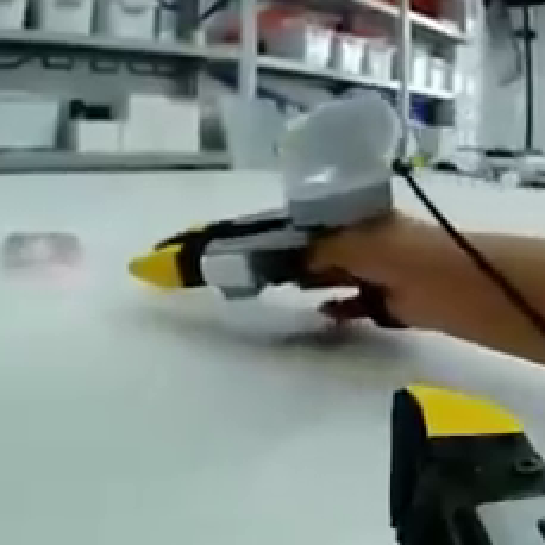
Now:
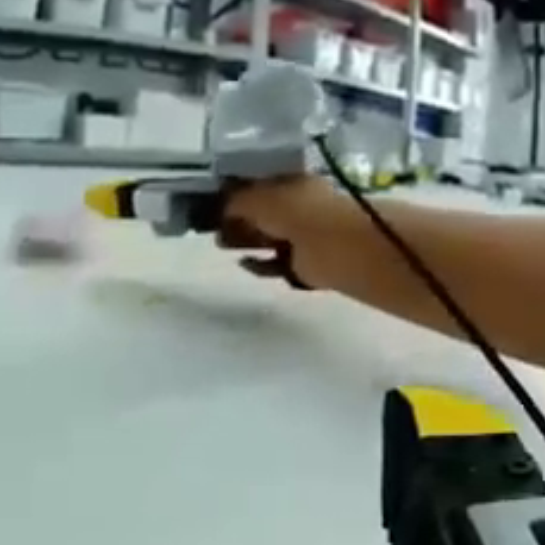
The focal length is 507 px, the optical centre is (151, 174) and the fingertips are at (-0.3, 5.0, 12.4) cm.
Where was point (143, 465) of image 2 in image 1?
[136, 467]
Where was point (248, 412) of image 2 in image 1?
[244, 410]
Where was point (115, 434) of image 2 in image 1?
[107, 437]
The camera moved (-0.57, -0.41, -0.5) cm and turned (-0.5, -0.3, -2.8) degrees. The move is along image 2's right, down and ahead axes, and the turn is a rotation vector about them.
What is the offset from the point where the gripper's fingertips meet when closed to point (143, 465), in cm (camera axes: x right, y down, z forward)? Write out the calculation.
Same point in image 1: (136, 467)
Lens distortion: too large to triangulate
Depth by eye ≈ 18.3 cm
Right of the camera ≈ -0.3 cm
Down from the camera ≈ 11.9 cm
From the fingertips = (right, down, depth) − fingertips = (-0.3, 11.9, 18.3) − (-0.3, 5.0, 12.4) = (0.0, 6.9, 5.9) cm
If I closed now, would that point be between the fingertips? no
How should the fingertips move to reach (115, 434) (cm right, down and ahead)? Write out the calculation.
Same point in image 1: (107, 437)
Lens distortion: too large to triangulate
Depth by eye ≈ 20.5 cm
Right of the camera ≈ -1.6 cm
Down from the camera ≈ 11.6 cm
From the fingertips = (right, down, depth) − fingertips = (-1.6, 11.6, 20.5) − (-0.3, 5.0, 12.4) = (-1.3, 6.6, 8.1) cm
If I closed now, would that point be between the fingertips? no
